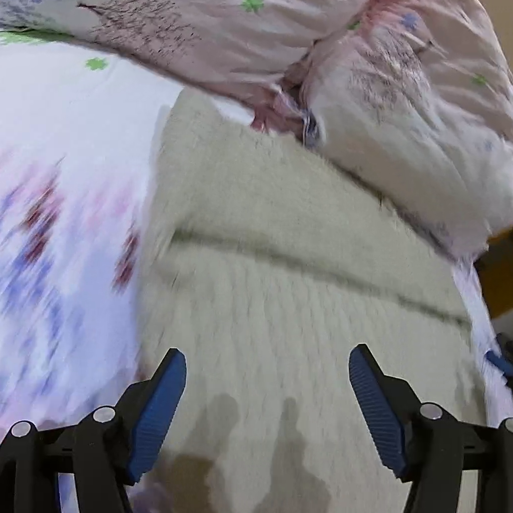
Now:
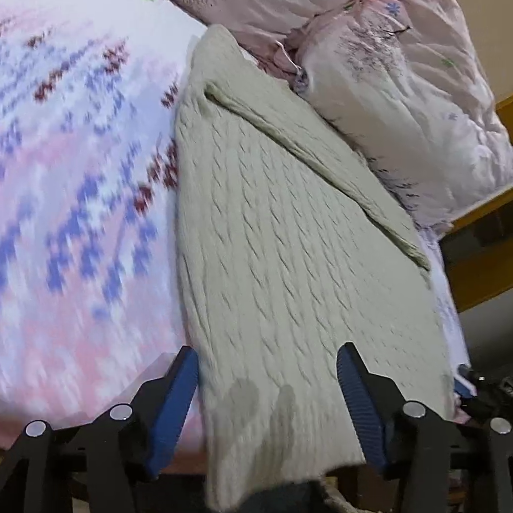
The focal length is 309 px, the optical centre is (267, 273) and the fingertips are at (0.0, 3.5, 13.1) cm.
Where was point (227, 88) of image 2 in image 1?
[207, 210]
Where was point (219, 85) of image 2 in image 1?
[194, 214]
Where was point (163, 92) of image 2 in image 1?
[115, 259]
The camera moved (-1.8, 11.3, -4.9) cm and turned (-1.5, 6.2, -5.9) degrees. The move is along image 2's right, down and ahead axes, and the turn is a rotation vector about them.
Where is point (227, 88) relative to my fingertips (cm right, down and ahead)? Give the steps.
Match in image 1: (207, 210)
Lens distortion: too large to triangulate
Depth by eye ~ 23.6 cm
Right of the camera ~ -3.6 cm
Down from the camera ~ -16.3 cm
From the fingertips = (right, down, depth) - fingertips = (-3.6, -16.3, 23.6) - (0.0, 3.5, 13.1) = (-3.6, -19.8, 10.5) cm
Between the fingers? no
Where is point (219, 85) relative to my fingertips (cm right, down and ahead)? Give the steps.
Match in image 1: (194, 214)
Lens distortion: too large to triangulate
Depth by eye ~ 22.5 cm
Right of the camera ~ -4.2 cm
Down from the camera ~ -16.0 cm
From the fingertips = (right, down, depth) - fingertips = (-4.2, -16.0, 22.5) - (0.0, 3.5, 13.1) = (-4.2, -19.5, 9.4) cm
Between the fingers? no
